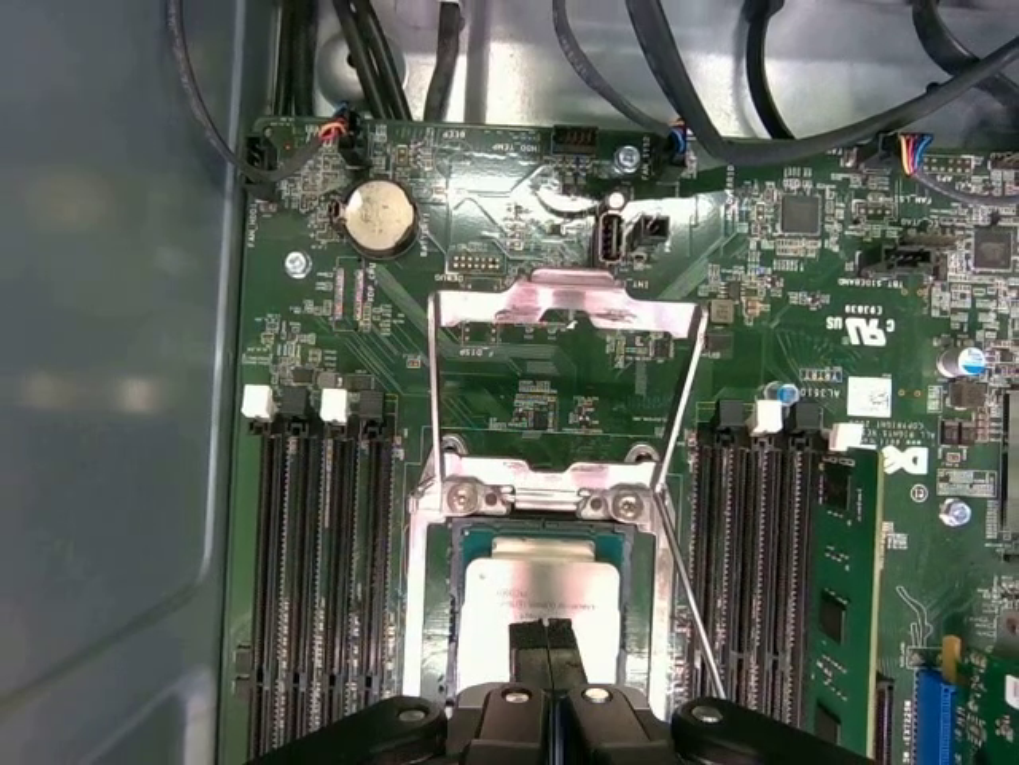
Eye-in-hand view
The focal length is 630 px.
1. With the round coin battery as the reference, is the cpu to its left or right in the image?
right
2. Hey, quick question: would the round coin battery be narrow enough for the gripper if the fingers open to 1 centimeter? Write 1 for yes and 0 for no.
0
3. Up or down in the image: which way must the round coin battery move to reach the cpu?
down
